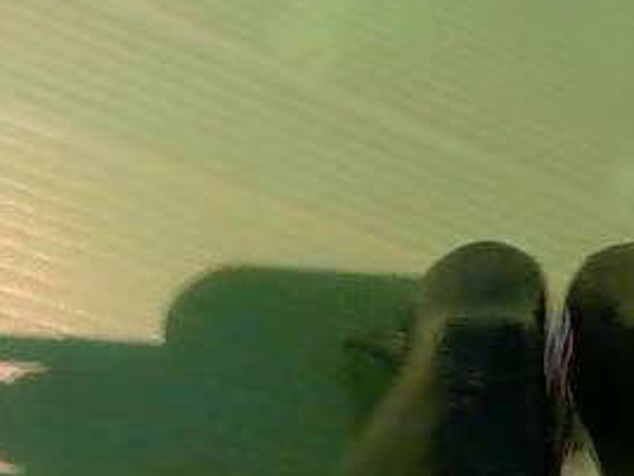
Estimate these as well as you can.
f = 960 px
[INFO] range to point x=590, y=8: 6.6 inches
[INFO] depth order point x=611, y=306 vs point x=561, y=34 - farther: point x=561, y=34
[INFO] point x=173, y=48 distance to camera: 5.7 inches
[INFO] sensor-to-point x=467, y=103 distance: 6.1 inches
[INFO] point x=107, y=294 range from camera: 5.2 inches
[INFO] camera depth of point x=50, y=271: 5.2 inches
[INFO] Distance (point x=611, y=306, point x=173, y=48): 3.5 inches
